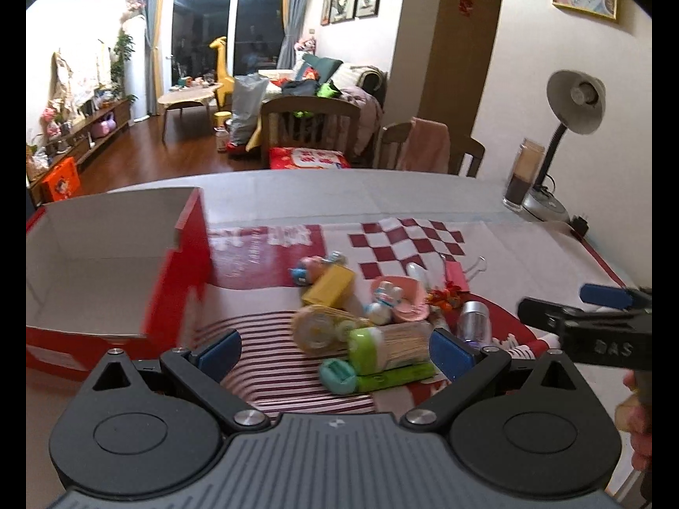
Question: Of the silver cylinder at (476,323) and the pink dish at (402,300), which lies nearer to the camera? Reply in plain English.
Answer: Comparing the silver cylinder at (476,323) and the pink dish at (402,300), the smaller distance from the camera belongs to the silver cylinder.

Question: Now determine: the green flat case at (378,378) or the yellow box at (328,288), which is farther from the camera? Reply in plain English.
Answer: When the green flat case at (378,378) and the yellow box at (328,288) are compared by camera distance, the farther is the yellow box.

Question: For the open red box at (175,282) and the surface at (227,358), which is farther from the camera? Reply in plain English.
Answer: Between the surface at (227,358) and the open red box at (175,282), the one that lies farther from the camera is the open red box at (175,282).

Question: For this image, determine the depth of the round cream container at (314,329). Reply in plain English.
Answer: In this image, the depth of the round cream container at (314,329) is roughly 274 mm.

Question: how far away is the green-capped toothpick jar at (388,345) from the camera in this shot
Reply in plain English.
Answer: The distance between the lens and the green-capped toothpick jar at (388,345) is 258 mm.

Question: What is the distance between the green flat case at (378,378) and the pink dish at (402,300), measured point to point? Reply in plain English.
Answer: The pink dish at (402,300) lies at a distance from the green flat case at (378,378) of about 107 mm.

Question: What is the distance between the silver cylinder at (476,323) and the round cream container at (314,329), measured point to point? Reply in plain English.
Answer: The vector from the silver cylinder at (476,323) to the round cream container at (314,329) has a length of 172 mm.

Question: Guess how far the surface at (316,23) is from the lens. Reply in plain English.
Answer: The range from the camera to the surface at (316,23) is 3225 mm.

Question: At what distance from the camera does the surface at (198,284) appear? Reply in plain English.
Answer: The estimated depth of the surface at (198,284) from the camera is 303 mm.

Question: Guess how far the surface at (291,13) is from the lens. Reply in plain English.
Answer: The z-distance from the camera to the surface at (291,13) is 3163 mm.

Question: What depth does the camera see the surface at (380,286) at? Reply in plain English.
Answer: The camera depth at the surface at (380,286) is 312 mm.

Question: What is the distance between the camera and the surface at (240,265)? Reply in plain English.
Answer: In this image, the depth of the surface at (240,265) is roughly 370 mm.

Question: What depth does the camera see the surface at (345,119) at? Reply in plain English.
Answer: The photo places the surface at (345,119) at a depth of 1316 mm.

